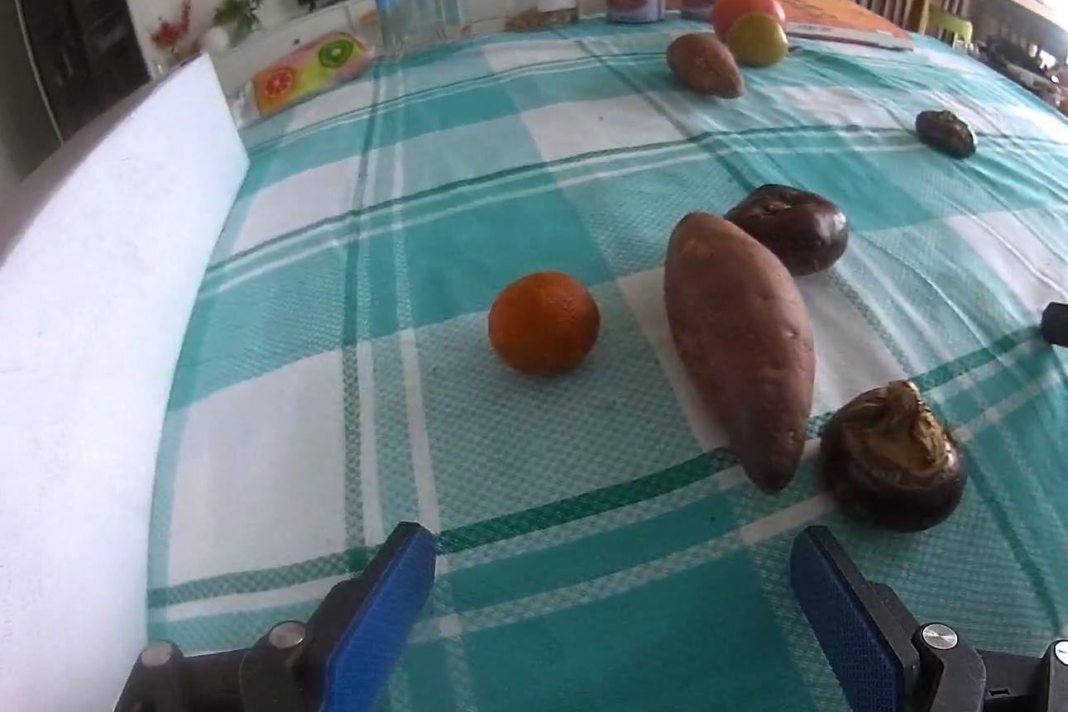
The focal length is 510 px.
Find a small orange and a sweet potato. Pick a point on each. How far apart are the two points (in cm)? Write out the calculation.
Small orange: pixel (543, 319), depth ~ 13.9 cm
Sweet potato: pixel (741, 334), depth ~ 12.5 cm
Difference in the image plane ~ 5.1 cm
Depth difference = 13.9 - 12.5 = 1.4 cm
Distance = sqrt(difference in the image plane**2 + depth difference**2) = sqrt(5.1**2 + 1.4**2) = 5.3 cm
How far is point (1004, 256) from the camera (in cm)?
19.7
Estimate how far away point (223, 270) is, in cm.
20.4
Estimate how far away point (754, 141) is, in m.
0.250
